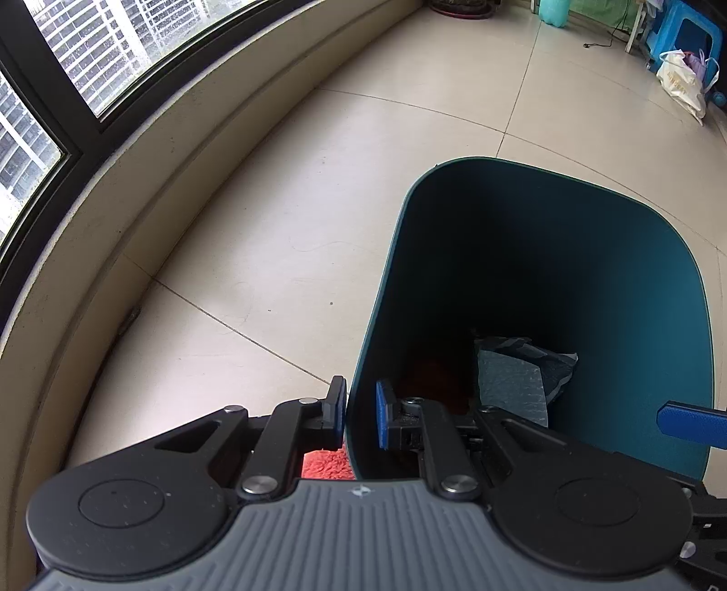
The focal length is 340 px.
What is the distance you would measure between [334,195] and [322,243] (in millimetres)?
95

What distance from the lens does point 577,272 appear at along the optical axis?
0.218 m

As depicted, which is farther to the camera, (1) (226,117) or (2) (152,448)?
(1) (226,117)

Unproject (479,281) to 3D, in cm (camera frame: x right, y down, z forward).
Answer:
(10.3, -1.7, 28.3)

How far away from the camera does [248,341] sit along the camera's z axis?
1.444 ft

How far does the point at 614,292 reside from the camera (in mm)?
204

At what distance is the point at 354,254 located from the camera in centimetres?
47.9

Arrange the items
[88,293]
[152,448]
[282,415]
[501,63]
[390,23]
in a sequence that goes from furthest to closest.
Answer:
[390,23], [501,63], [88,293], [282,415], [152,448]

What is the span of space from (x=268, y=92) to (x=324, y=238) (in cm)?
35.4

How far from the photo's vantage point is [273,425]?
0.289 ft

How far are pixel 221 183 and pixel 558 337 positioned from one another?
1.947 feet

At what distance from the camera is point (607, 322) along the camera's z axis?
22.4 centimetres

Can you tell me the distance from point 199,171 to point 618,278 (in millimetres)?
602

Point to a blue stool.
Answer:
[690, 32]

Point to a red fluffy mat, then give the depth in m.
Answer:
(325, 463), 0.335 m

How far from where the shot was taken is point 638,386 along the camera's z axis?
0.176 m

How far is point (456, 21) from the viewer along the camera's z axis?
0.848 metres

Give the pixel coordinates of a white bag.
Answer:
(682, 82)

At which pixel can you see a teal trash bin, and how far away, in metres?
[636,282], 0.180 metres

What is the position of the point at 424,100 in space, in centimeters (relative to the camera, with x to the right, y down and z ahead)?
(13.6, -43.1, 62.5)

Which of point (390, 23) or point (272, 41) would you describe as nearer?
point (272, 41)
